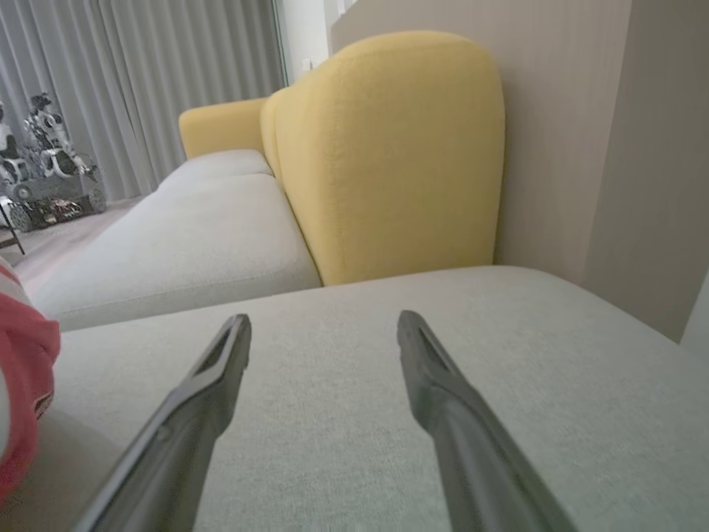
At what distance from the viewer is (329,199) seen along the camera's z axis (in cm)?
60.5

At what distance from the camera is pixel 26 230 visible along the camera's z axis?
8.609 feet

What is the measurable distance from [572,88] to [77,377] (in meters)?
0.676

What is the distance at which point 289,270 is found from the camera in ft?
2.248

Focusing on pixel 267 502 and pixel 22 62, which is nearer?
pixel 267 502

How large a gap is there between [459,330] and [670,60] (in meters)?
0.406

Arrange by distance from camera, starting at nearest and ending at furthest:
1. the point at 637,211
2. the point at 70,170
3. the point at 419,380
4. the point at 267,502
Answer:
the point at 419,380
the point at 267,502
the point at 637,211
the point at 70,170

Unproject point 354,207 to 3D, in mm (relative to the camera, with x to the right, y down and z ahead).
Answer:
(-1, -92, 594)

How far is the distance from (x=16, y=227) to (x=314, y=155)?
329.1 cm

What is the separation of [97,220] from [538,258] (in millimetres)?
3155

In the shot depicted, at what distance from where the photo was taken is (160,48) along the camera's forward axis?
3141mm

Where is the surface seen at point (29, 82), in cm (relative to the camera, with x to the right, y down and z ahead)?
(-281.1, -160.8, 292.5)

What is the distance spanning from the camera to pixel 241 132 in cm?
272.9

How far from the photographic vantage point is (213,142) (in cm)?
276.1

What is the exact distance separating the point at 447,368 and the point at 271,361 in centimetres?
27.2

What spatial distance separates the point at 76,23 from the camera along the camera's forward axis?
2894 millimetres

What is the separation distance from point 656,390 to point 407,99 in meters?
0.452

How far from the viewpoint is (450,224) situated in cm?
63.3

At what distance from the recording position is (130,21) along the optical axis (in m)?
3.012

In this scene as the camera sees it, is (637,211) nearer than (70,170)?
Yes

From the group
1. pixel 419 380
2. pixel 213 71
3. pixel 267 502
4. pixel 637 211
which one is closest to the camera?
pixel 419 380

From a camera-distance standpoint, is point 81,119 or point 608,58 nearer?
point 608,58

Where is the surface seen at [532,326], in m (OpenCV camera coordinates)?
(0.176, 0.061, 0.376)
